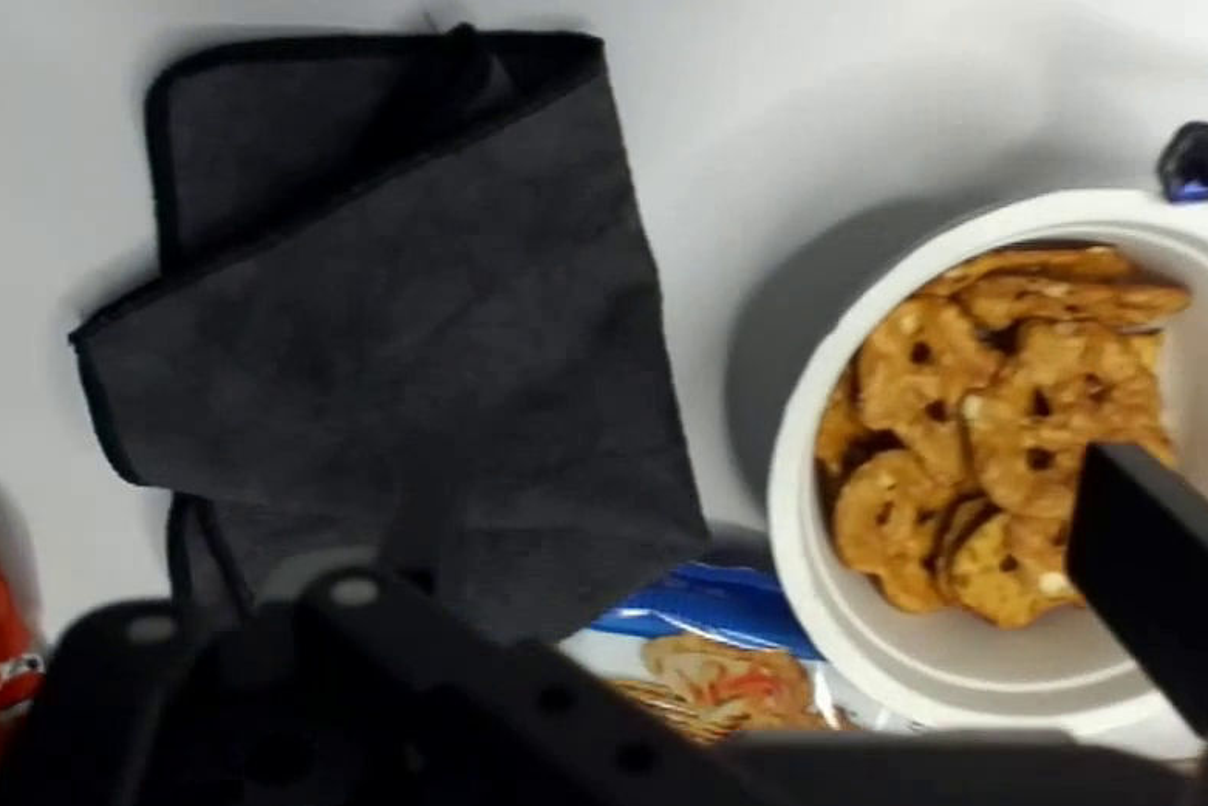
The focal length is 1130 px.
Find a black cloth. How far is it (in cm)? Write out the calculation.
Position in the image: (379, 364)
Opposite edges: (89, 399), (657, 289)
Apparent span = √((657 − 89)² + (399 − 289)²) = 579 px
True span ≈ 15.8 cm
Distance from the camera = focal length × true span / apparent span = 1130 × 15.8 / 579 = 30.8 cm
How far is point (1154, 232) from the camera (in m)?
0.273
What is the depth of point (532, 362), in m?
0.310
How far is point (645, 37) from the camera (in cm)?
31.4
